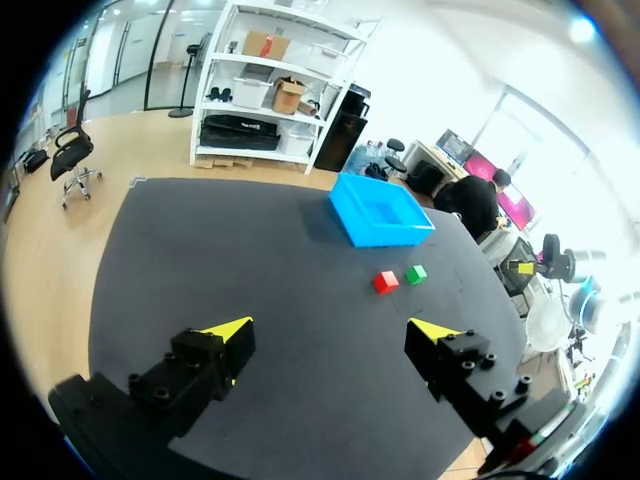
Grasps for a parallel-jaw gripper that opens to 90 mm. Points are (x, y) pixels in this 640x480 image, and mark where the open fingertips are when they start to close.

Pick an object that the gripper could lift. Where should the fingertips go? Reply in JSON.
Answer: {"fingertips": [[404, 264], [420, 291]]}

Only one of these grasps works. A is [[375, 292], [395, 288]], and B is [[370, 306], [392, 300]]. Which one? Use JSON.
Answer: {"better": "A", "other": "misses"}

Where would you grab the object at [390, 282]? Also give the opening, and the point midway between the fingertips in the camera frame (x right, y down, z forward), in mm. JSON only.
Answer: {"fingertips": [[373, 272], [394, 296]], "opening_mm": 60, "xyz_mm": [99, 73, 373]}

